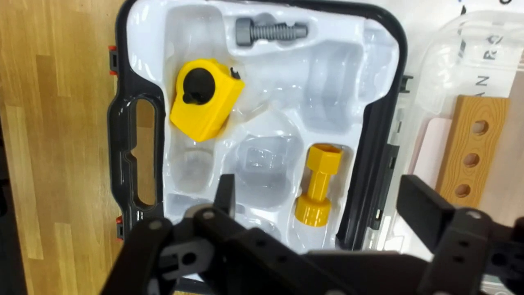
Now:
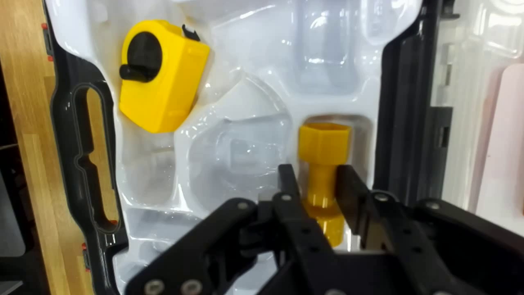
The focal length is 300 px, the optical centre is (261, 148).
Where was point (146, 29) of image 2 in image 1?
[203, 66]
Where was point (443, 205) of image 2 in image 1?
on the gripper
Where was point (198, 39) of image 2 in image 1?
[239, 78]
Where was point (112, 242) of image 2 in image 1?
[142, 217]
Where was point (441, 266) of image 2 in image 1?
on the gripper
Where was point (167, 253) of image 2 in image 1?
on the gripper
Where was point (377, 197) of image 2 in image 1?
on the gripper
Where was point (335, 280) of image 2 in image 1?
on the gripper
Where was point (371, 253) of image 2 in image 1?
on the gripper
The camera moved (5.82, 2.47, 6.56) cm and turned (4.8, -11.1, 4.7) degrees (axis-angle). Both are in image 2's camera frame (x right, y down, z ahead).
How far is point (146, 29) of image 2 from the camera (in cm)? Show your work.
Same point in image 1: (203, 66)
Lens distortion: small
Without the rotation = (203, 66) rotated by (-4.8, 11.1, -4.7) degrees = (257, 96)
Disparity in x = 257 − 146 = 111 px
Pixels from centre = 257 − 261 = -4 px
Depth = (focal length × move right − pixels from centre × move ahead) / disparity = (300 × 5.82 − (-4) × 6.56) / 111 = (1746 − (-26.24)) / 111 = 1772.24 / 111 = 16.0 cm
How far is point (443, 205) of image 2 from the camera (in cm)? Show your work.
Same point in image 1: it moves with the camera, so can't triangulate
Estimated depth ≈ 12.0 cm
